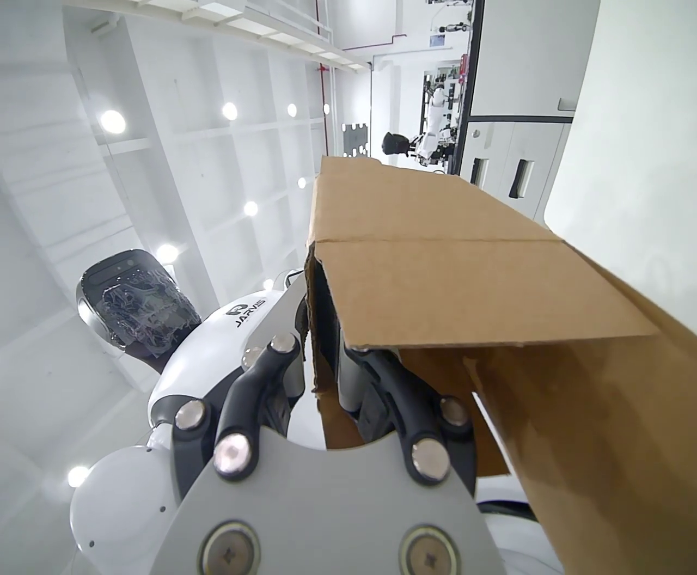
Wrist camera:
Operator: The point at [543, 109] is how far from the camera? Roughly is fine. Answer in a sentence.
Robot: The point at [543, 109] lies at roughly 72 cm from the camera.
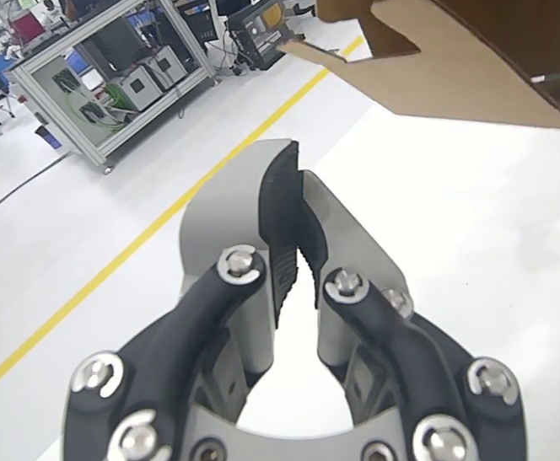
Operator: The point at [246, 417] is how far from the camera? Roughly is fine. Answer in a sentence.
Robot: The point at [246, 417] lies at roughly 42 cm from the camera.
